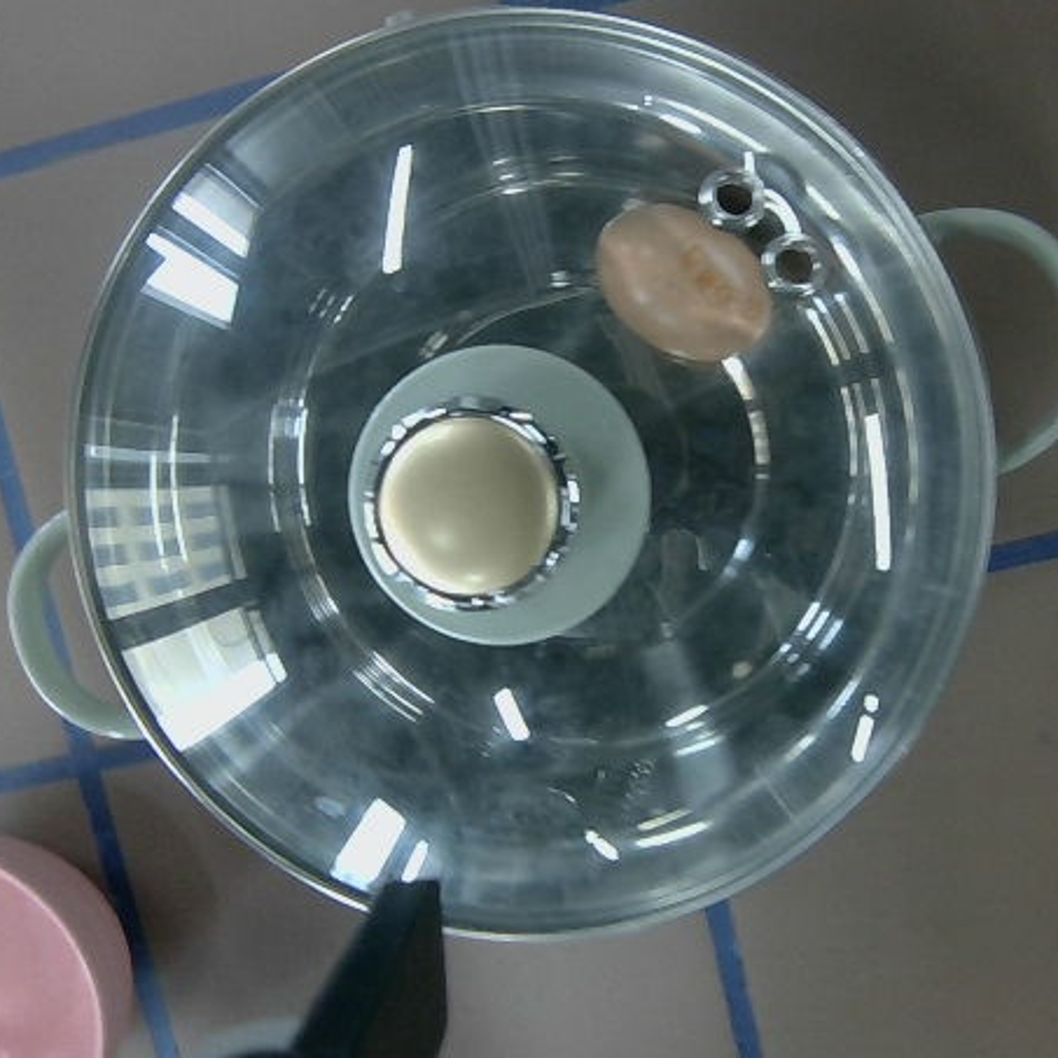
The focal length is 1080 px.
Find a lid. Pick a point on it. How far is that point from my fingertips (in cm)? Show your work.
Where the fingertips would meet: pixel (764, 896), depth ≈ 16.0 cm
Lid: pixel (533, 451), depth ≈ 21.1 cm
Forward = object depth - fingertip depth = 21.1 - 16.0 = 5.1 cm
Right of the fingertips ≈ -4.2 cm
Down from the fingertips ≈ -6.8 cm
Distance = sqrt(forward^2 + right^2 + down^2) = sqrt(5.1^2 + (-4.2)^2 + (-6.8)^2) = 9.5 cm
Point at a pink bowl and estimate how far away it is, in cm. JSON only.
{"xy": [31, 965], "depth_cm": 43.0}
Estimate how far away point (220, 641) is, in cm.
30.6
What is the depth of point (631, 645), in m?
0.357
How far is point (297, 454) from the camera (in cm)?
33.7
